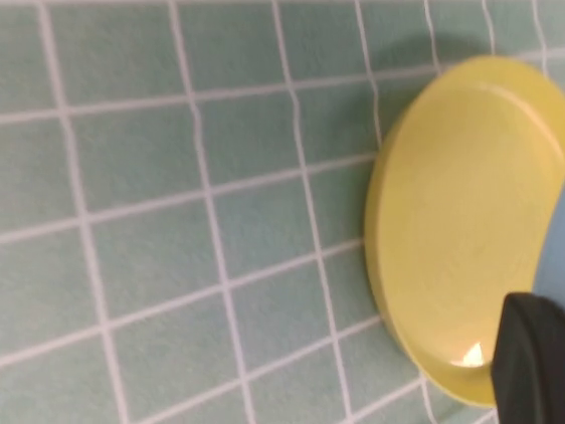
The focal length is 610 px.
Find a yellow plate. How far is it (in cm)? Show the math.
Location: (462, 224)
Edge pixels: (410, 357), (510, 59)
Span in the image = sqrt((510 - 410)**2 + (357 - 59)**2) = 314 px
Real span ~ 17.6 cm
Distance = focal length * real span / span in the image = 610 * 17.6 / 314 = 34.2 cm
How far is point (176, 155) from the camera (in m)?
0.261
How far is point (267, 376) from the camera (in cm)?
27.7
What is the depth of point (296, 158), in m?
0.289
